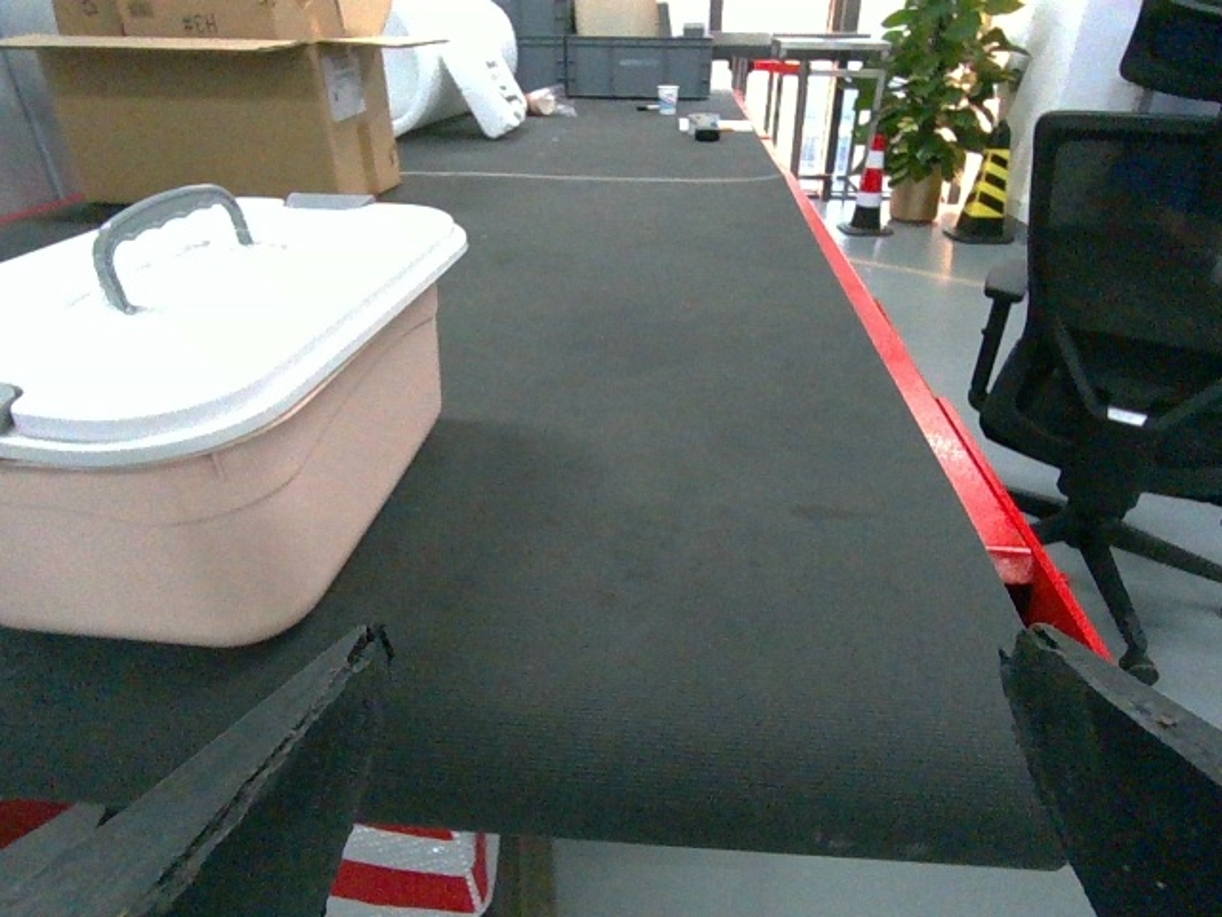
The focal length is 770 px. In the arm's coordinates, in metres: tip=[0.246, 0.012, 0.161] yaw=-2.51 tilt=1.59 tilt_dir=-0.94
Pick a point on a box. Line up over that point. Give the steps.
Box: at (210, 480)
Spot straight below the gripper: below the image
Gap right in the image ≈ -0.185 m
Gap up in the image ≈ 0.201 m
Image right, in the arm's axes = (cos(yaw), sin(yaw)) = (cos(-2.51), sin(-2.51)) = (-0.807, -0.590)
Image up, in the arm's axes = (-sin(yaw), cos(yaw)) = (0.590, -0.807)
Move = gap right × image right + gap up × image up = -0.185 × (-0.807, -0.590) + 0.201 × (0.590, -0.807) = (0.268, -0.053) m
New position = tip + move = (0.246, 0.012) + (0.268, -0.053) = (0.514, -0.041) m
Length of the move = √(0.268² + (-0.053)²) = 0.273 m
Already lined up (within 0.02 m)? 0.273 ≥ 0.02, so no
